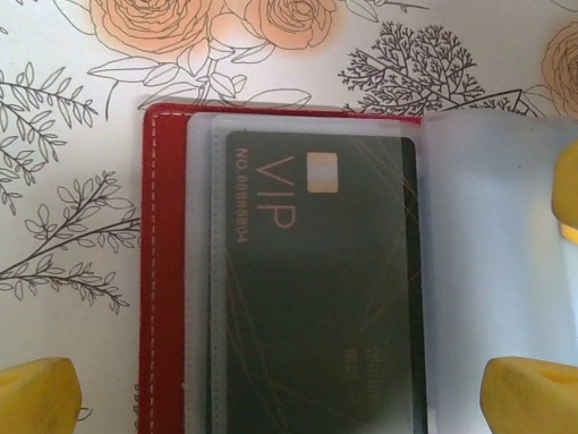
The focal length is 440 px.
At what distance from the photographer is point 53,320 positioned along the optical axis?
0.385 feet

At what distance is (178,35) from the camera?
131mm

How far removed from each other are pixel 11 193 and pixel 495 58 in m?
0.154

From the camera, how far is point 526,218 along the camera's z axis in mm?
118

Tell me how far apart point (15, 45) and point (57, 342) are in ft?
0.275

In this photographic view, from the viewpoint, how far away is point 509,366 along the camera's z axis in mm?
87

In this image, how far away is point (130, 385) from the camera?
0.388 ft

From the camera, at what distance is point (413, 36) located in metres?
0.142

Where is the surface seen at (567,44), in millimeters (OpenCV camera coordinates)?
(96, -59, 150)

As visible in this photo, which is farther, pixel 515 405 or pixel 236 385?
pixel 236 385

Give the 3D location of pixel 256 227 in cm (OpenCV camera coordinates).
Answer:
(-0.9, 0.3, 11.7)

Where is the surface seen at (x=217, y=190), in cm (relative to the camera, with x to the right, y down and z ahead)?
(-1.9, -0.7, 11.7)

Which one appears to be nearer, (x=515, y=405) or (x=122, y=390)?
(x=515, y=405)

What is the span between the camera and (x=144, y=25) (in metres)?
0.129

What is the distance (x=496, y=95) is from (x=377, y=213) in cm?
6.3

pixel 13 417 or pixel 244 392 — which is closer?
pixel 13 417

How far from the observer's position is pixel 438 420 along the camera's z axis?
0.117 meters

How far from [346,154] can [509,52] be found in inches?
2.89

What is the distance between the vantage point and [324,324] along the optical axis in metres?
0.117

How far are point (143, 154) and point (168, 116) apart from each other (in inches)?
0.52

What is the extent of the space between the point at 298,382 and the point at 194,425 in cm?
2.9
